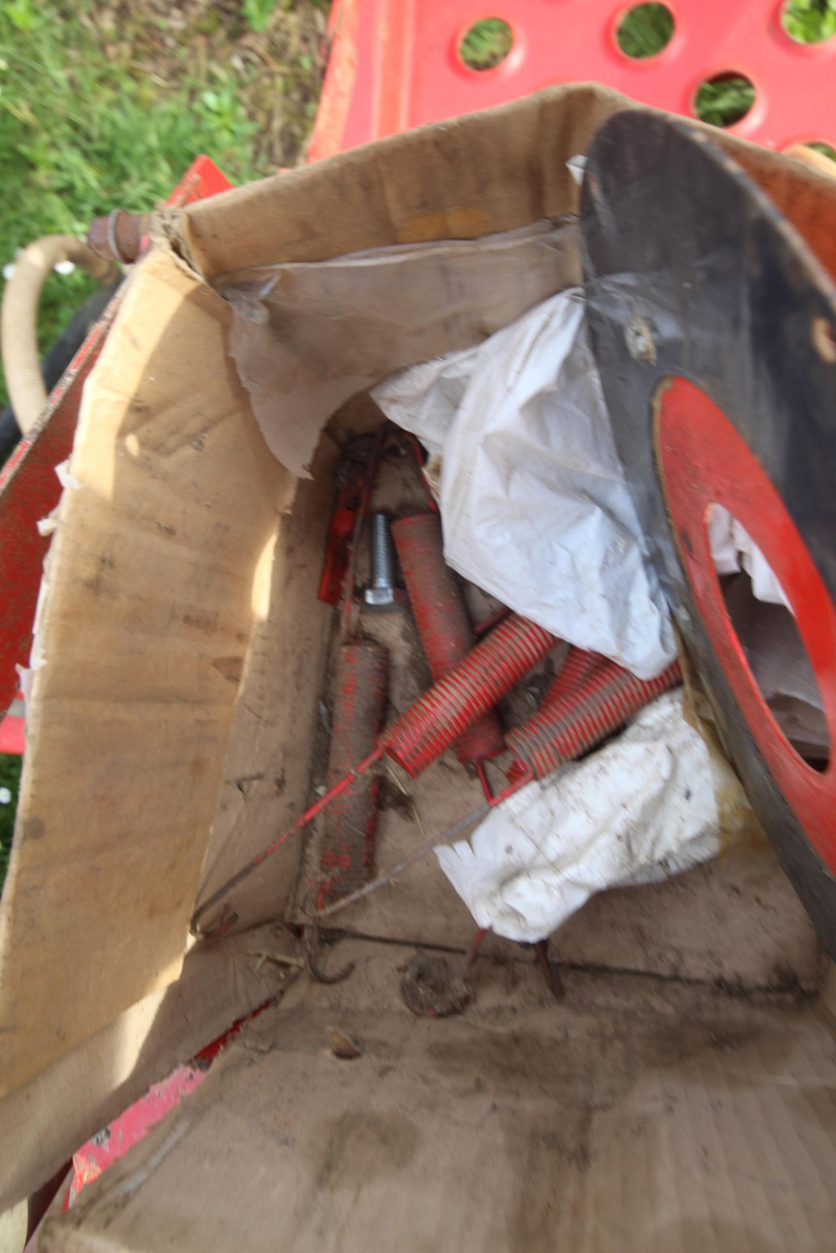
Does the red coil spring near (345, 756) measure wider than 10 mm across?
Yes.
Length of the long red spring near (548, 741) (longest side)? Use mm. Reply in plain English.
Roughly 247 mm.
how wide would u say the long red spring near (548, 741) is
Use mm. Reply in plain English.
Just about 31 mm.
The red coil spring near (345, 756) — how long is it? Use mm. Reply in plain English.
Approximately 164 mm.
